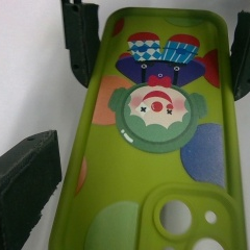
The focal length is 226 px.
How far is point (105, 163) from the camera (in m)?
0.10
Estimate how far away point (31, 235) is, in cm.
15.2
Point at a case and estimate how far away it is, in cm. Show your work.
Location: (159, 156)
Endpoints: (78, 128), (235, 128)
Size in pixels = 235 - 78 = 157 px
Actual size: about 7.2 cm
Distance = focal length * actual size / size in pixels = 226 * 7.2 / 157 = 10.4 cm
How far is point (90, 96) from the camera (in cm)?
11.2
